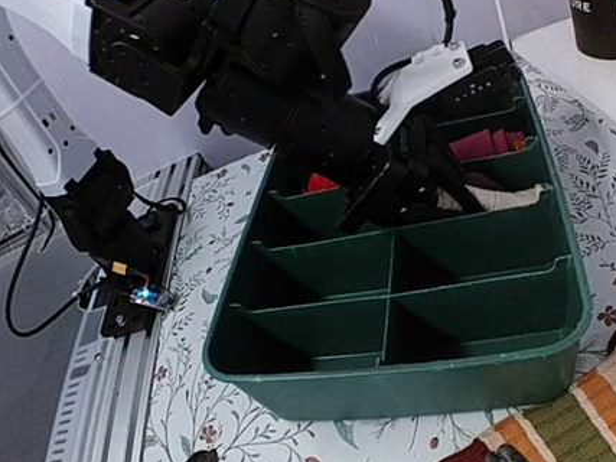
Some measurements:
Query: Checking: how far is pixel (65, 117) from my camera right now? [inches] Format: JSON
Result: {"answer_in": 17.1}
Query: Checking: how far is pixel (488, 406) from my camera right now? [inches] Format: JSON
Result: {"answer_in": 11.0}
Query: Checking: how far is pixel (388, 361) from my camera right now? [inches] Format: JSON
Result: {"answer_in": 11.8}
Query: Checking: how far is pixel (153, 244) from my camera right now? [inches] Format: JSON
Result: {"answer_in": 21.6}
Query: Checking: how far is pixel (248, 225) from my camera right now? [inches] Format: JSON
Result: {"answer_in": 14.7}
Query: Checking: how far is pixel (143, 292) from my camera right now? [inches] Format: JSON
Result: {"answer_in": 19.6}
Query: depth of pixel (508, 241)
[inches] Format: JSON
Result: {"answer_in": 13.1}
Query: what is distance between pixel (153, 244) and pixel (488, 406)
[inches] Format: JSON
Result: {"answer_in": 16.0}
